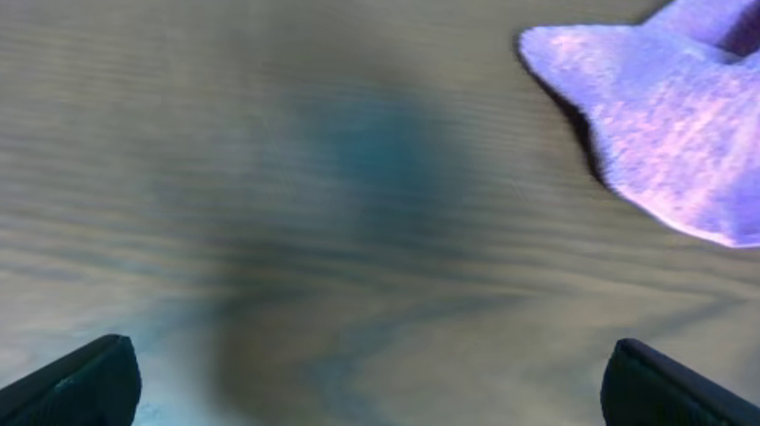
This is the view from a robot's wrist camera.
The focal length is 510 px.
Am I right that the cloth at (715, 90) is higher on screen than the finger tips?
Yes
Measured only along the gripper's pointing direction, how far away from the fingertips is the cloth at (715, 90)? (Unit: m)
About 0.171 meters
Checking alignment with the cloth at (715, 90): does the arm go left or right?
Right
